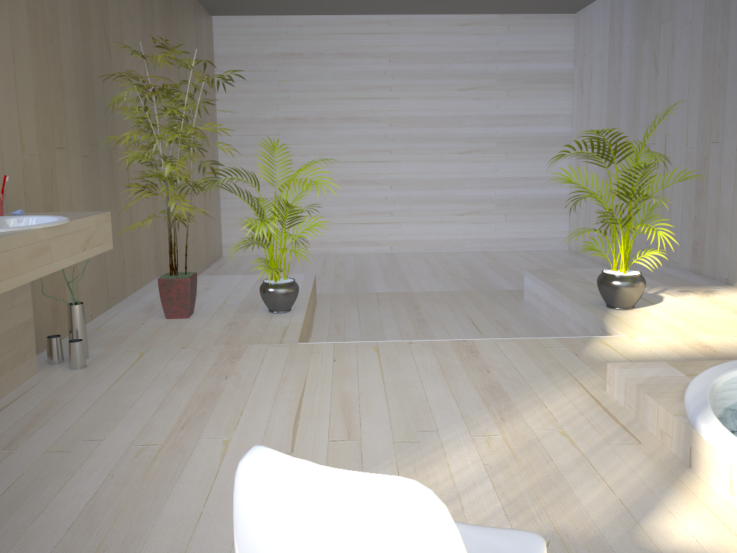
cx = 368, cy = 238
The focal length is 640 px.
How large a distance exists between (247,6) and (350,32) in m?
1.33

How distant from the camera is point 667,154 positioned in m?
5.80

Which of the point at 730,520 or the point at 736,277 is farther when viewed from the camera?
the point at 736,277

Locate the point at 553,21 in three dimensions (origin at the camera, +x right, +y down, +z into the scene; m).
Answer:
(2.35, -2.74, 8.07)

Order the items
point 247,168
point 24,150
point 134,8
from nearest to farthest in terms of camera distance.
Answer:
point 24,150 < point 134,8 < point 247,168

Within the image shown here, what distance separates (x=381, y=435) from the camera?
2.33m

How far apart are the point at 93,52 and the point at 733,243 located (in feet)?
15.7

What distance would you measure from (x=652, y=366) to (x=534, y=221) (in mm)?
5860

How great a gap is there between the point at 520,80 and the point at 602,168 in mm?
1671

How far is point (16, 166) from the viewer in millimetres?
3164

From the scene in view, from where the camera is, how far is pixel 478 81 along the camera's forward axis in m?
8.14

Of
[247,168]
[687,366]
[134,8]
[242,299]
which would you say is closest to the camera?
[687,366]

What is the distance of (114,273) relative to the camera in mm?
4472

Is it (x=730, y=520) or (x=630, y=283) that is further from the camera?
(x=630, y=283)

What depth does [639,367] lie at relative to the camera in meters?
2.66

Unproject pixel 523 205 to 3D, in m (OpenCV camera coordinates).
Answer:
(2.04, -0.43, 8.37)

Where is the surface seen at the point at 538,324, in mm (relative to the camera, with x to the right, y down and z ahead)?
(1284, 649, 4805)

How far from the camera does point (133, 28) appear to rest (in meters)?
4.96

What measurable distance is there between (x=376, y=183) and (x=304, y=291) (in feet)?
12.0

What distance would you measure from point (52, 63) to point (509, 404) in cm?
304

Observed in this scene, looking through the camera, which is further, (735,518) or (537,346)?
(537,346)

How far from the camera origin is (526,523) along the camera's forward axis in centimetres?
177

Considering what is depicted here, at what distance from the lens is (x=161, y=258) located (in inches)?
220
